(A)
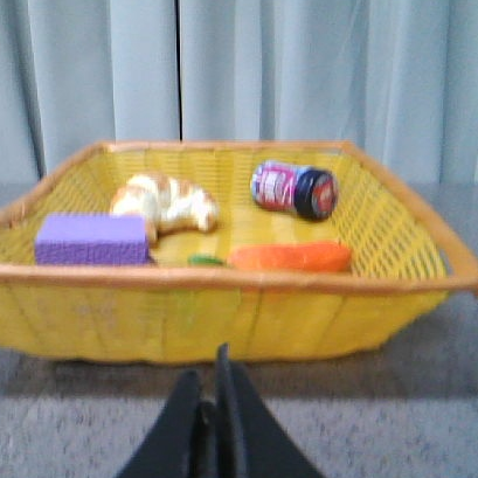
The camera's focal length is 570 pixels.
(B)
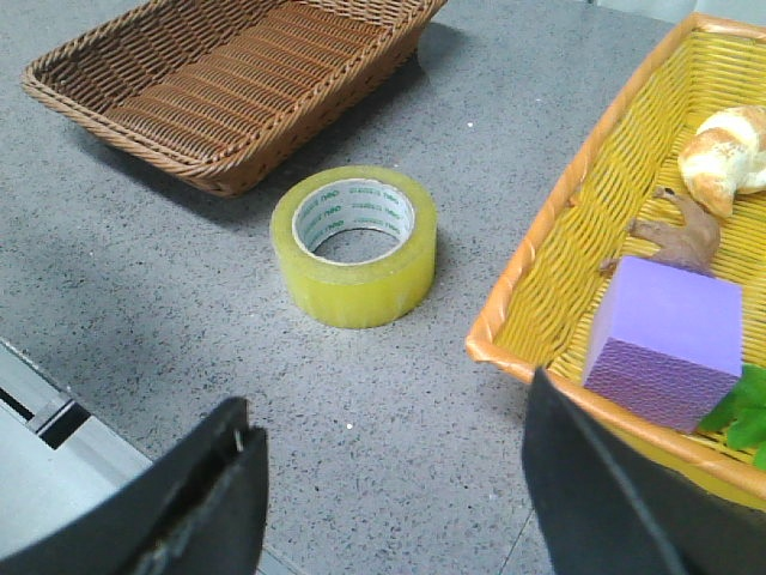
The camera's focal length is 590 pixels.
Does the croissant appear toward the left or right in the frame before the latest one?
Left
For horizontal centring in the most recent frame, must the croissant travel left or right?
Left
